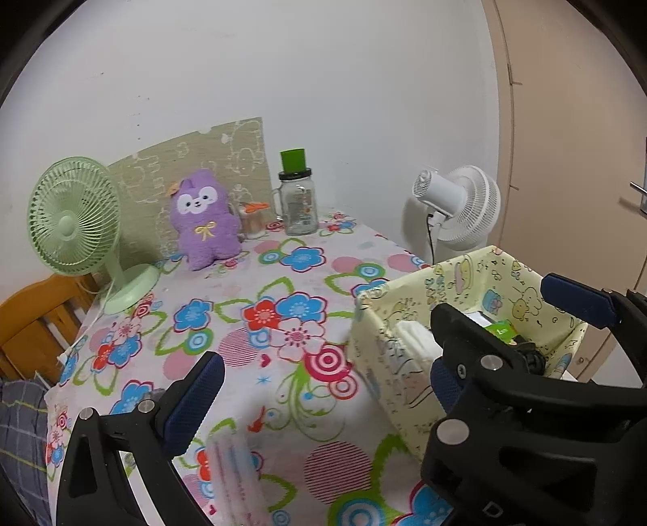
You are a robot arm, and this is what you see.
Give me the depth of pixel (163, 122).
0.389 metres

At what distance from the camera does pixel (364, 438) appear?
0.189 metres

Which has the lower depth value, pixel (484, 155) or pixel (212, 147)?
pixel (212, 147)

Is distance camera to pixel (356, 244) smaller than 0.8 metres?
yes

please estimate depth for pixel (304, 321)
0.320 metres

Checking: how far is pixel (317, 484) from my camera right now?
0.156 metres

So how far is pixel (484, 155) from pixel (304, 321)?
1.109 metres

